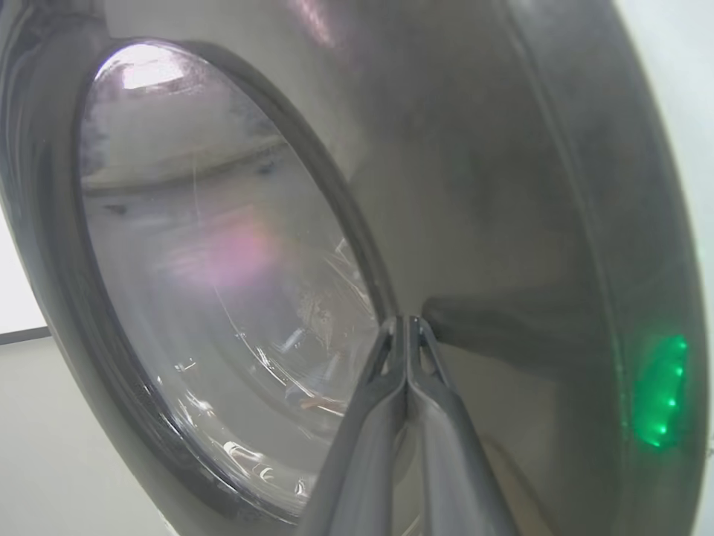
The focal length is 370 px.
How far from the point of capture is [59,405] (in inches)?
38.06

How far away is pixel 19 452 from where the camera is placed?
806 mm

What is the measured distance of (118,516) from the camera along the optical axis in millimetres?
625

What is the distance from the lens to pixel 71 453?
79.0 cm

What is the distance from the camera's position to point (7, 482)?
0.725m

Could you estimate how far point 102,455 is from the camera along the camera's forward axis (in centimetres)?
77.9

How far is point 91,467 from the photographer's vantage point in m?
0.746

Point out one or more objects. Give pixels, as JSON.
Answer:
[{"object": "glass window", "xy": [203, 260]}, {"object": "green light", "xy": [659, 391]}]
